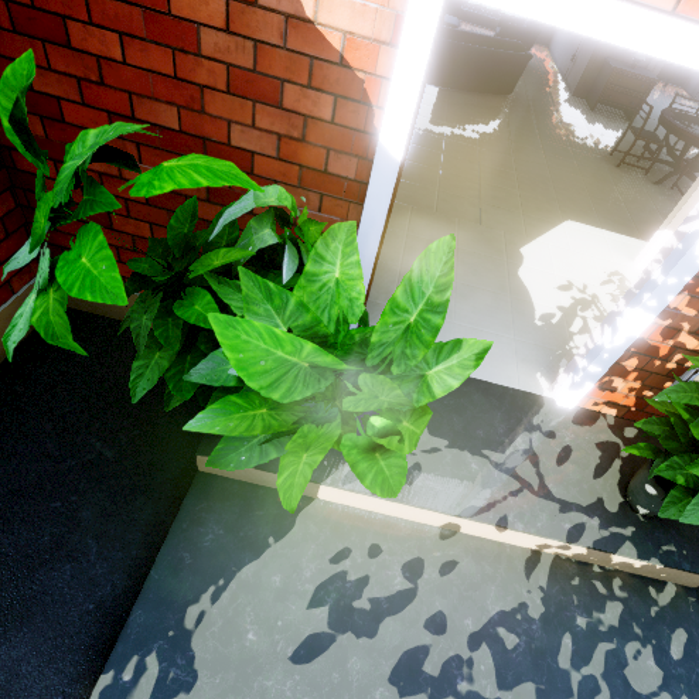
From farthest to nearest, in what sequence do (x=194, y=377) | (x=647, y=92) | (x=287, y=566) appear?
(x=647, y=92), (x=287, y=566), (x=194, y=377)

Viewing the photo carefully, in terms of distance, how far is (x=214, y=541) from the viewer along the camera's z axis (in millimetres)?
2470

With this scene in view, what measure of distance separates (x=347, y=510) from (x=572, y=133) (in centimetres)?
718

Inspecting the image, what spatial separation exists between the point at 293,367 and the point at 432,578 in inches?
78.1

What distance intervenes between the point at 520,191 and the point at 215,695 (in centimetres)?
528

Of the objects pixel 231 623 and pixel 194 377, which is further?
pixel 231 623

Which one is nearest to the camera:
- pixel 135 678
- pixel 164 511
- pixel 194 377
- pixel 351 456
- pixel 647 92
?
pixel 351 456

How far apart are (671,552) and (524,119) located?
6.66 meters

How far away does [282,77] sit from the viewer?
1941 millimetres

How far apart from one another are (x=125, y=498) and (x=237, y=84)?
2.24 meters

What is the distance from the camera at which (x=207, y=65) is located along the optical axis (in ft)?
6.48

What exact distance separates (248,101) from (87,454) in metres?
2.16

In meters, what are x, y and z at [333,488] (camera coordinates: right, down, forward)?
(-0.08, 0.75, 2.56)

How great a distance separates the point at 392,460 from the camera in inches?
56.0

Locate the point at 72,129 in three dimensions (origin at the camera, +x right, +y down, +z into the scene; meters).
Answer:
(-1.41, -1.13, 2.36)

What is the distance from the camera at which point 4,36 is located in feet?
6.80

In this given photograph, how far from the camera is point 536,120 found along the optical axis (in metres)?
7.00

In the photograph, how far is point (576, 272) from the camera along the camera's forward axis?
428 cm

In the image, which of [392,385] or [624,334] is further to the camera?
[624,334]

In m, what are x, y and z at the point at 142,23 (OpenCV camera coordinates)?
(-0.88, -1.40, 1.91)

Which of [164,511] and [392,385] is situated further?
[164,511]

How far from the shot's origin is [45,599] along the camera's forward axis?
236 cm

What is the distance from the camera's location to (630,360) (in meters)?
2.75
